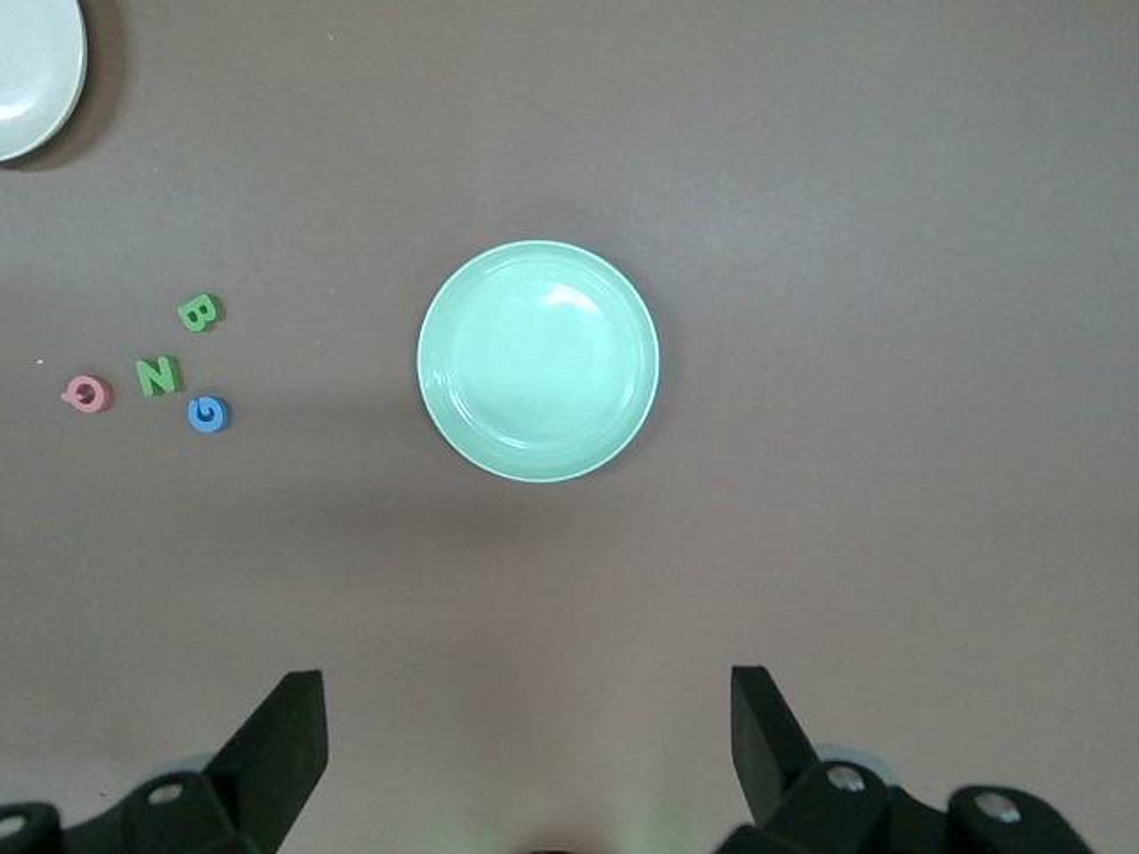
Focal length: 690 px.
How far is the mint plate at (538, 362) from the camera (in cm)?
56.7
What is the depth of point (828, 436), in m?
0.590
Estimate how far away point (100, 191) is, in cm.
57.6
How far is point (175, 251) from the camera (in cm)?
58.2
